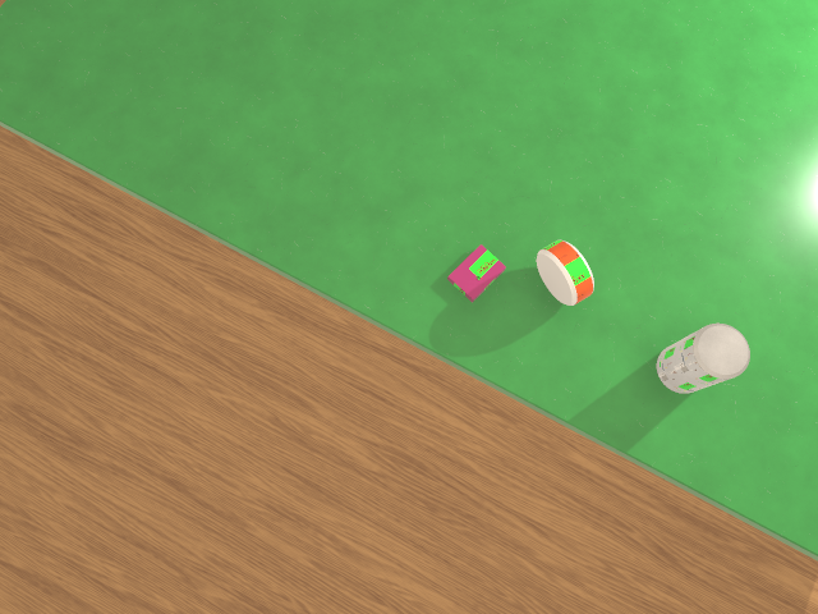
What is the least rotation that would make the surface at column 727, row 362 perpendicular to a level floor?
90 degrees.
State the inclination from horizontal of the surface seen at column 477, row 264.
0 degrees.
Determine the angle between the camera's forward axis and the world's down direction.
16 degrees.
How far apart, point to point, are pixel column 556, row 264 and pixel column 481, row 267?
0.11 m.
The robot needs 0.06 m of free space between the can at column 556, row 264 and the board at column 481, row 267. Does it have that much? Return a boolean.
False
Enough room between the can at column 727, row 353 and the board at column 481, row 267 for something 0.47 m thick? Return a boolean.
False
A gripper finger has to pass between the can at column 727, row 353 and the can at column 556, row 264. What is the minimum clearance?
0.12 m.
